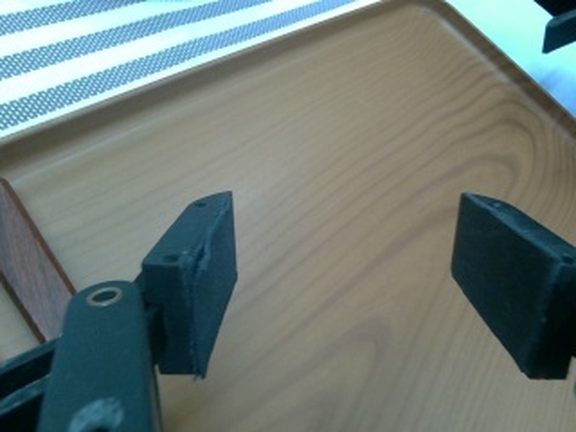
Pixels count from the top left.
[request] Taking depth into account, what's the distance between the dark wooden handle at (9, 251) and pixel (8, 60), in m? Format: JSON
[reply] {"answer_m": 0.097}
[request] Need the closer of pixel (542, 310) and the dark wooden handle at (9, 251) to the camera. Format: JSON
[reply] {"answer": "pixel (542, 310)"}
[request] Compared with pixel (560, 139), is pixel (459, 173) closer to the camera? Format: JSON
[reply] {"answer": true}
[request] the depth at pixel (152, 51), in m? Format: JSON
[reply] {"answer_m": 0.201}
